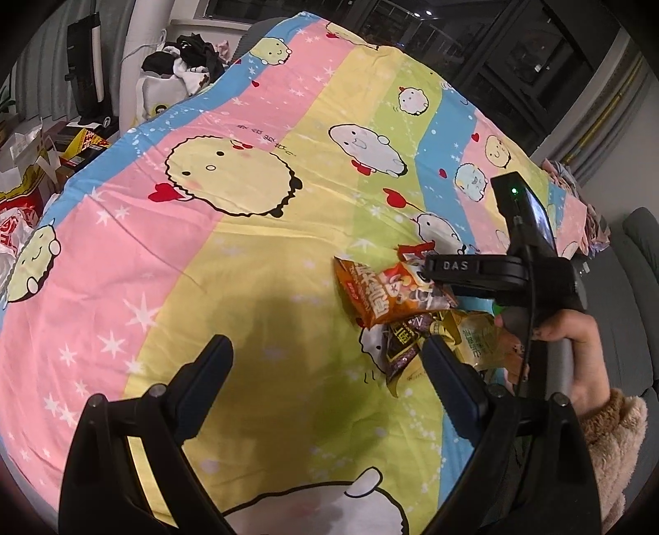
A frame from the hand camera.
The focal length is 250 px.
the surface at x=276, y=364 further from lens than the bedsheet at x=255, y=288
nope
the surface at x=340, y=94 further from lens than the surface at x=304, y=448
yep
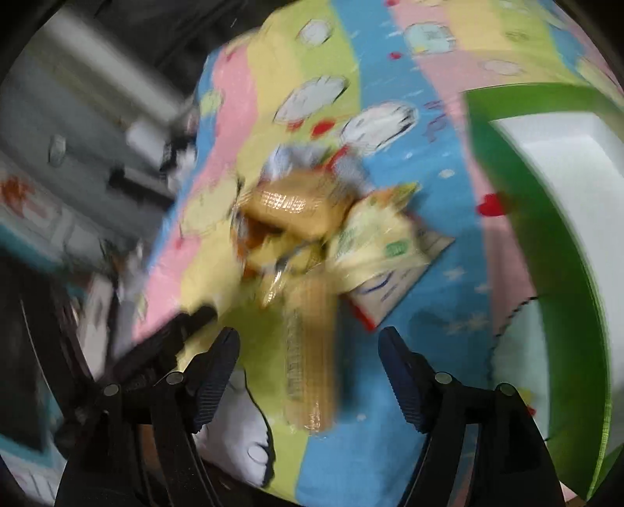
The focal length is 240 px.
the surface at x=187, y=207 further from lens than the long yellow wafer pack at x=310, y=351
yep
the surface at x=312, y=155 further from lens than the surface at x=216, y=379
yep
